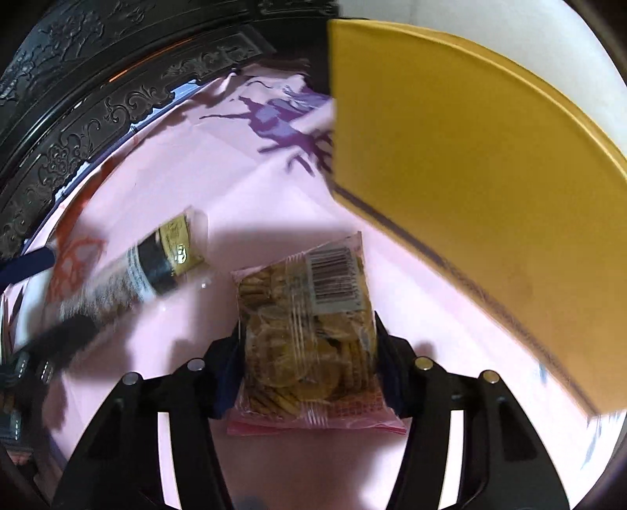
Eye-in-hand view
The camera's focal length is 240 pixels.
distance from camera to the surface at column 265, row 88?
Approximately 27.2 centimetres
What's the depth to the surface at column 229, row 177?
Approximately 18.5 centimetres
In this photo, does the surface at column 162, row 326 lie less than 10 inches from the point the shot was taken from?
Yes
